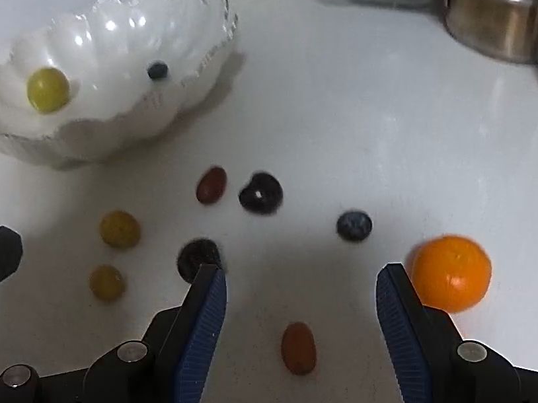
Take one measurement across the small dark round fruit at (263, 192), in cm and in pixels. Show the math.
True size ≈ 2.8 cm
Edge pixels: (250, 211), (275, 178)
Size in the image = √((275 - 250)² + (211 - 178)²) = 41 px
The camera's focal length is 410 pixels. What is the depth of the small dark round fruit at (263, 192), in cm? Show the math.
Distance = focal length × true size / size in the image = 410 × 2.8 / 41 = 28.0 cm
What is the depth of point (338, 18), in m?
0.505
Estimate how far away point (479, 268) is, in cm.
19.5
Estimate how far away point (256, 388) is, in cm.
18.6
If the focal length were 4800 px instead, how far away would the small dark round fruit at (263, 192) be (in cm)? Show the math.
Distance = focal length × true size / size in the image = 4800 × 2.8 / 41 = 327.8 cm
